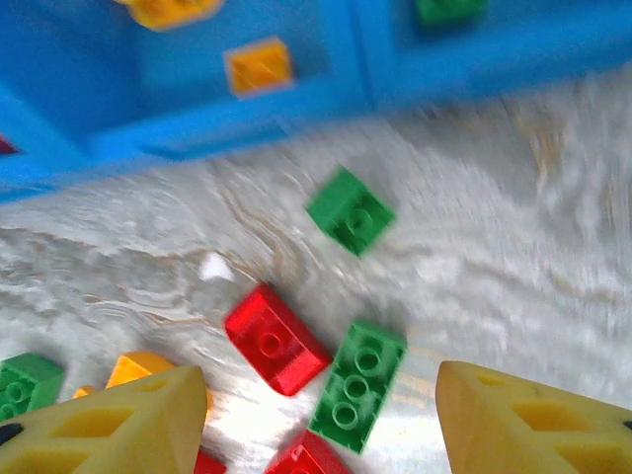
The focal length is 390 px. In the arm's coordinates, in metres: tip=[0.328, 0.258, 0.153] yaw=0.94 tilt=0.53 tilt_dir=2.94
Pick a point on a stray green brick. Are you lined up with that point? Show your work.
Stray green brick: at (32, 380)
Where the gripper would land: (375, 307)
Offset right in the image ≈ -0.215 m
Offset up in the image ≈ -0.047 m
Image right, in the arm's axes = (cos(yaw), sin(yaw)) = (cos(0.94), sin(0.94)) = (0.590, 0.808)
Image up, in the arm's axes = (-sin(yaw), cos(yaw)) = (-0.808, 0.590)
Move = offset right × image right + offset up × image up = -0.215 × (0.590, 0.808) + (-0.047) × (-0.808, 0.590) = (-0.089, -0.201) m
New position = tip + move = (0.328, 0.258) + (-0.089, -0.201) = (0.239, 0.057) m
Distance to move = √((-0.089)² + (-0.201)²) = 0.220 m
Lined up (within 0.02 m)? 0.220 ≥ 0.02, so no
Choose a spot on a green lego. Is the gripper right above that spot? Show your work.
Green lego: at (371, 353)
Where the gripper would land: (375, 307)
Offset right in the image ≈ 0.000 m
Offset up in the image ≈ -0.021 m
Image right, in the arm's axes = (cos(yaw), sin(yaw)) = (cos(0.94), sin(0.94)) = (0.590, 0.808)
Image up, in the arm's axes = (-sin(yaw), cos(yaw)) = (-0.808, 0.590)
Move = offset right × image right + offset up × image up = 0.000 × (0.590, 0.808) + (-0.021) × (-0.808, 0.590) = (0.017, -0.012) m
New position = tip + move = (0.328, 0.258) + (0.017, -0.012) = (0.345, 0.246) m
Distance to move = √(0.017² + (-0.012)²) = 0.021 m
Lined up (within 0.02 m)? 0.021 ≥ 0.02, so no
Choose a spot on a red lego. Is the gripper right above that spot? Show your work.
Red lego: at (269, 335)
Where the gripper would land: (375, 307)
Offset right in the image ≈ -0.056 m
Offset up in the image ≈ -0.013 m
Image right, in the arm's axes = (cos(yaw), sin(yaw)) = (cos(0.94), sin(0.94)) = (0.590, 0.808)
Image up, in the arm's axes = (-sin(yaw), cos(yaw)) = (-0.808, 0.590)
Move = offset right × image right + offset up × image up = -0.056 × (0.590, 0.808) + (-0.013) × (-0.808, 0.590) = (-0.023, -0.053) m
New position = tip + move = (0.328, 0.258) + (-0.023, -0.053) = (0.305, 0.205) m
Distance to move = √((-0.023)² + (-0.053)²) = 0.058 m
Lined up (within 0.02 m)? 0.058 ≥ 0.02, so no
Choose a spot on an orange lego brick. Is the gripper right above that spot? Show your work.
Orange lego brick: at (260, 66)
Where the gripper would land: (375, 307)
Offset right in the image ≈ -0.055 m
Offset up in the image ≈ 0.132 m
Image right, in the arm's axes = (cos(yaw), sin(yaw)) = (cos(0.94), sin(0.94)) = (0.590, 0.808)
Image up, in the arm's axes = (-sin(yaw), cos(yaw)) = (-0.808, 0.590)
Move = offset right × image right + offset up × image up = -0.055 × (0.590, 0.808) + 0.132 × (-0.808, 0.590) = (-0.139, 0.033) m
New position = tip + move = (0.328, 0.258) + (-0.139, 0.033) = (0.189, 0.291) m
Distance to move = √((-0.139)² + 0.033²) = 0.143 m
Lined up (within 0.02 m)? 0.143 ≥ 0.02, so no
